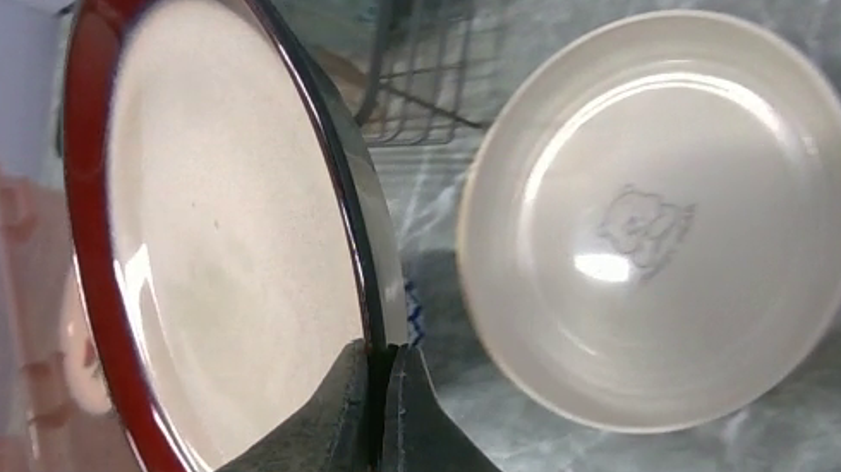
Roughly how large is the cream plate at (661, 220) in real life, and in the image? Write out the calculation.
True size ≈ 19.4 cm
Edges: (542, 403), (783, 42)
Size in the image = sqrt((783 - 542)^2 + (403 - 42)^2) = 434 px
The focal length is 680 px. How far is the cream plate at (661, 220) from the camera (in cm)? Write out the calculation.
Distance from the camera = focal length * true size / size in the image = 680 * 19.4 / 434 = 30.4 cm
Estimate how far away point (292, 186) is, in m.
0.179
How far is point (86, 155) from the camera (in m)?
0.263
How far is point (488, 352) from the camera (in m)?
0.367
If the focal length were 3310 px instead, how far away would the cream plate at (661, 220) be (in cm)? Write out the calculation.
Distance from the camera = focal length * true size / size in the image = 3310 * 19.4 / 434 = 148.0 cm
